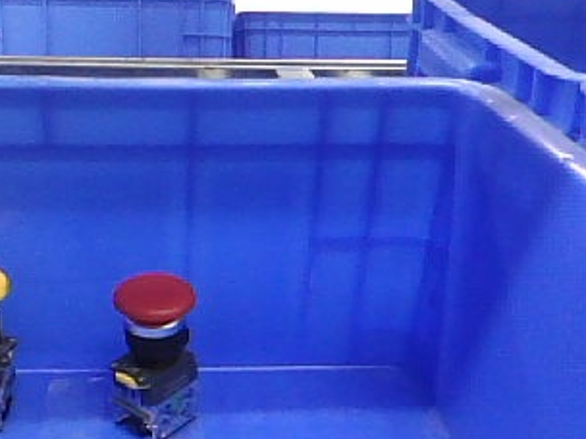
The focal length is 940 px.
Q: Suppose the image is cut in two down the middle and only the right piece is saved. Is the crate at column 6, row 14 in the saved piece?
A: no
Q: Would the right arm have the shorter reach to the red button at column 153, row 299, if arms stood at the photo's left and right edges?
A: no
